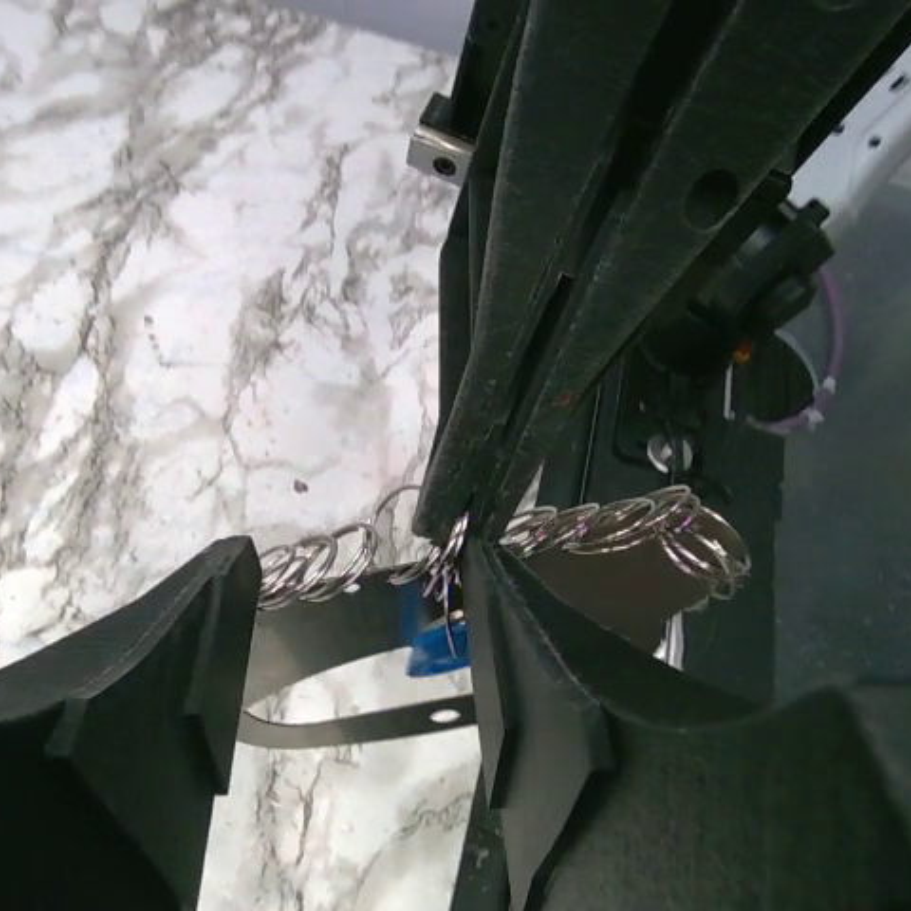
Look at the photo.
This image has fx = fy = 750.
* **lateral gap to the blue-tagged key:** 1.5cm to the right
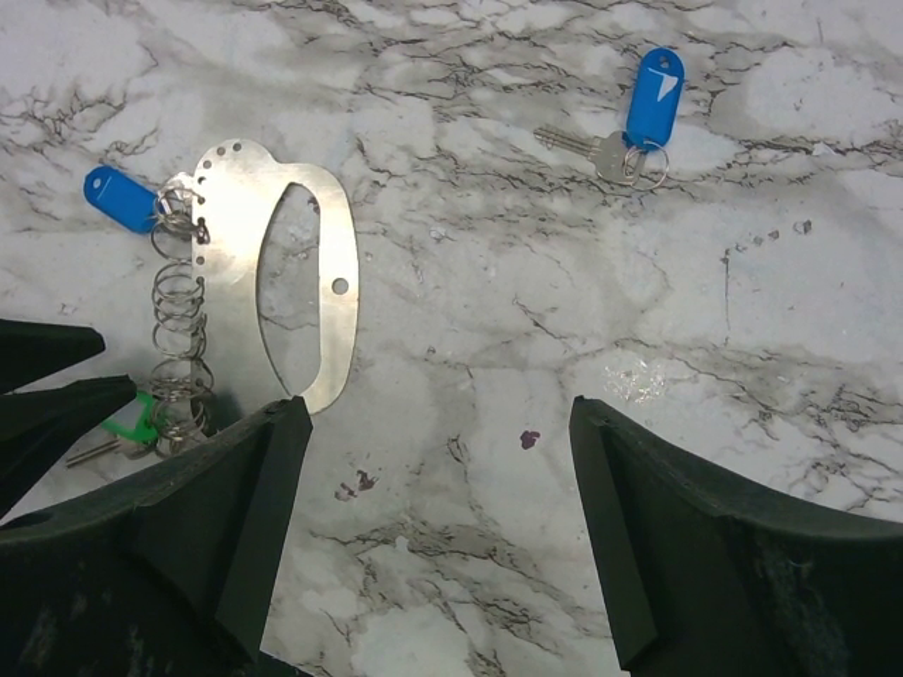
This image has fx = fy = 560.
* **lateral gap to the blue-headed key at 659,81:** 10.1cm to the right
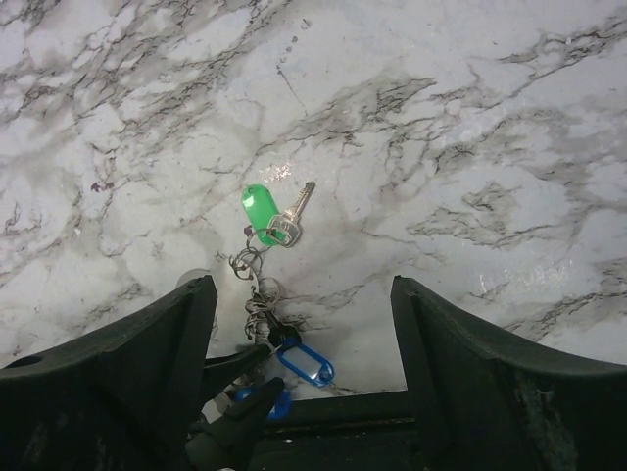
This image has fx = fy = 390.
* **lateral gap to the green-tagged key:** 3.8cm to the left
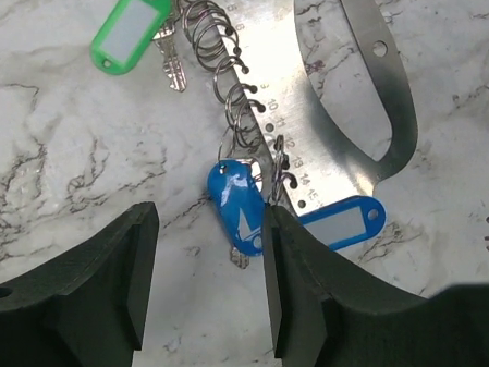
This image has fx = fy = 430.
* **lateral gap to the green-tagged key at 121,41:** 4.3cm to the left
